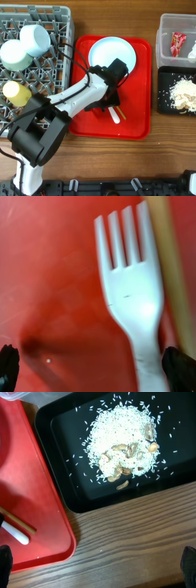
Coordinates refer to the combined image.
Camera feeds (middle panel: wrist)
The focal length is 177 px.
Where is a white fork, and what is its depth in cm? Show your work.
Location: (135, 299)
Opposite edges: (106, 304), (163, 295)
Apparent span = √((163 - 106)² + (304 - 295)²) = 58 px
Real span ≈ 2.7 cm
Distance from the camera = focal length · real span / apparent span = 177 · 2.7 / 58 = 8.2 cm
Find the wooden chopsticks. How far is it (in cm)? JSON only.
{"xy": [169, 266], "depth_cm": 8.1}
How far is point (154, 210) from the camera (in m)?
0.073
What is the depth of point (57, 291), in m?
0.088
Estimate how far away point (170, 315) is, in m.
0.091
